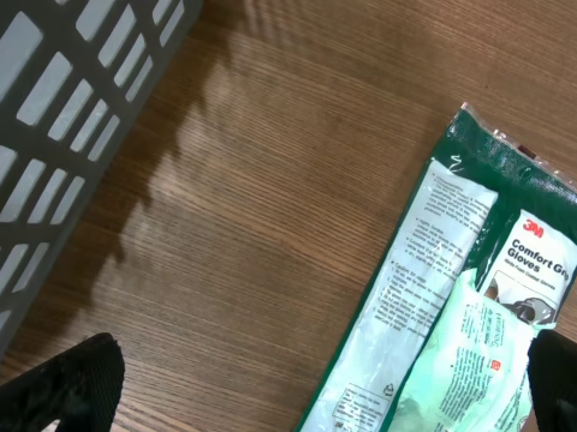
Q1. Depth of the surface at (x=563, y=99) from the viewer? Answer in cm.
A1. 28.1 cm.

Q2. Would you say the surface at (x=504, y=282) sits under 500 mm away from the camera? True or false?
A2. True.

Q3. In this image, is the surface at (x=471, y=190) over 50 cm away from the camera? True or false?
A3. False.

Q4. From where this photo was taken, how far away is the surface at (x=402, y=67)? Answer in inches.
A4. 10.9 in.

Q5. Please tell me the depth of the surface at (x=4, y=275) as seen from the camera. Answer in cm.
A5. 18.4 cm.

